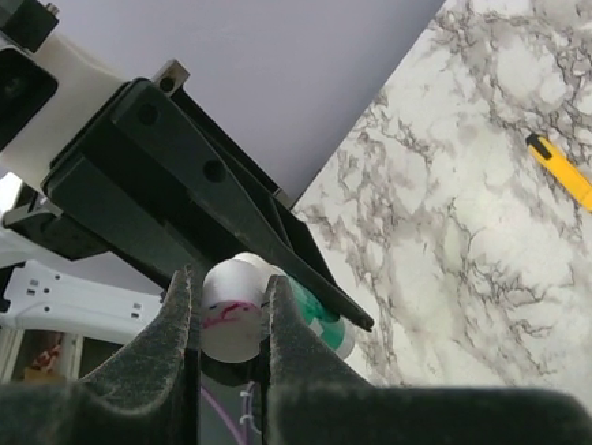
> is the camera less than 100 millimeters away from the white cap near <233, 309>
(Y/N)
N
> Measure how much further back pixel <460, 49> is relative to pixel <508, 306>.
172 millimeters
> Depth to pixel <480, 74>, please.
573 millimeters
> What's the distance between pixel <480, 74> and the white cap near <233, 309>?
517 millimeters
